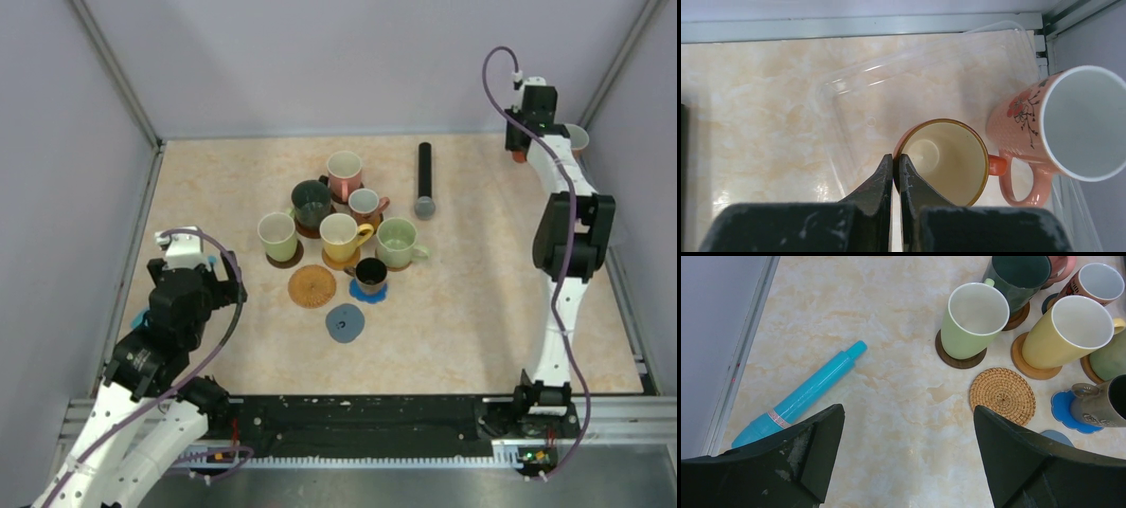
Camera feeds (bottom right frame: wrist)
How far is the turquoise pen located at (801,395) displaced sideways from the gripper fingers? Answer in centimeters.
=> left 15.4 cm
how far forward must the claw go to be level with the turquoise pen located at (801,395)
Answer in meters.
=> about 0.116 m
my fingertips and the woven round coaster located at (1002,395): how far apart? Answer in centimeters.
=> about 26.7 cm
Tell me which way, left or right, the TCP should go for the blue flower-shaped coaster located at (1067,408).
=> right
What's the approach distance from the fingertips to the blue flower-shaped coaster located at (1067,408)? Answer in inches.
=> about 4.8 in
